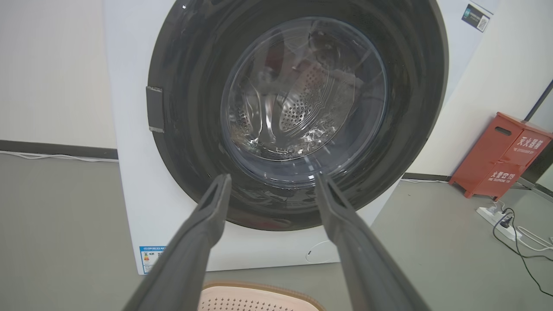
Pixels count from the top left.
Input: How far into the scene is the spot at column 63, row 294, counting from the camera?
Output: About 44.5 centimeters.
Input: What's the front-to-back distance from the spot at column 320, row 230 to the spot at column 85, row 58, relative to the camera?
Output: About 20.3 centimeters.
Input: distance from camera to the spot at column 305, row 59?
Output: About 34.1 centimeters.
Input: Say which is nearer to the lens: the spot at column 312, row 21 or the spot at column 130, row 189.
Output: The spot at column 312, row 21.
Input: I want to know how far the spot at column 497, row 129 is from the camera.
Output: About 105.6 centimeters.
